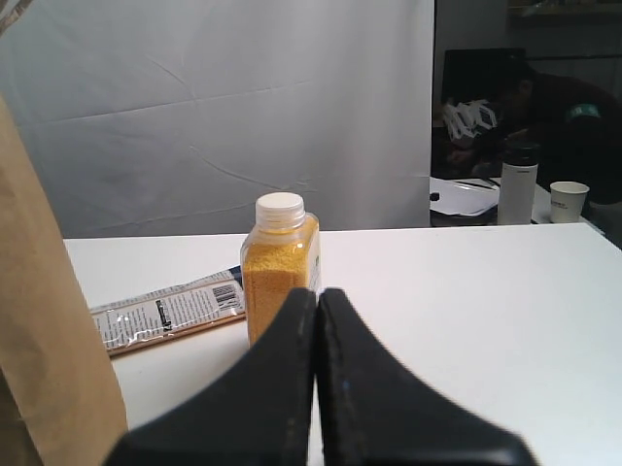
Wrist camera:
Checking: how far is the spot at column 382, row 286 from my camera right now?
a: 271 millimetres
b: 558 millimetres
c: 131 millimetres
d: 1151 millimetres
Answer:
b: 558 millimetres
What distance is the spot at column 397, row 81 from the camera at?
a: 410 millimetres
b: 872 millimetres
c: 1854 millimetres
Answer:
b: 872 millimetres
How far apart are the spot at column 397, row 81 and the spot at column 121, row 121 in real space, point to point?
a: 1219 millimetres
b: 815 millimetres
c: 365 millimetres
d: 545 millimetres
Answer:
d: 545 millimetres
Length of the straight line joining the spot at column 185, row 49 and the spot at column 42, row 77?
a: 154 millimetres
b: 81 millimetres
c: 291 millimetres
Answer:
c: 291 millimetres
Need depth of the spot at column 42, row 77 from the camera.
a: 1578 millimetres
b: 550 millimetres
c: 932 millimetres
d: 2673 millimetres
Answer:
c: 932 millimetres
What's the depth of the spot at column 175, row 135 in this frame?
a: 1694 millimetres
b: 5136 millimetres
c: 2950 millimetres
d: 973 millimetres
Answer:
d: 973 millimetres
